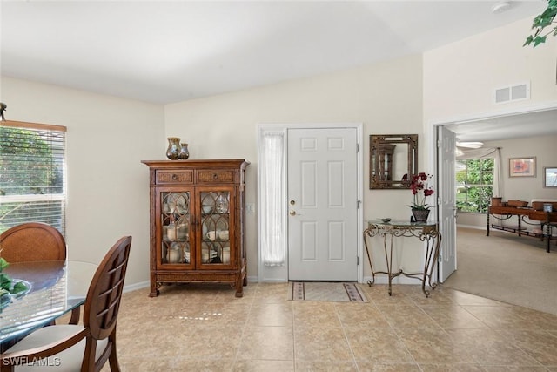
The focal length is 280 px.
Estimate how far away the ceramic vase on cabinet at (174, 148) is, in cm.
337.7
